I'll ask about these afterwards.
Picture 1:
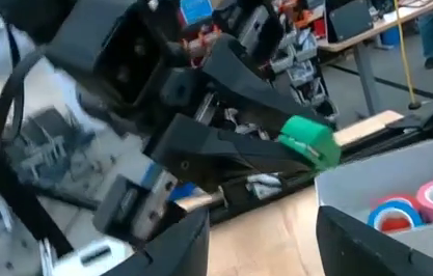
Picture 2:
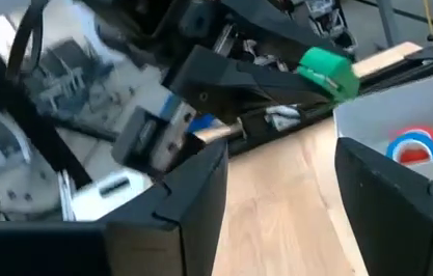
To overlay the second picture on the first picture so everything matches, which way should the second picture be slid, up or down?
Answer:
down
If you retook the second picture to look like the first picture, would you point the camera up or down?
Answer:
up
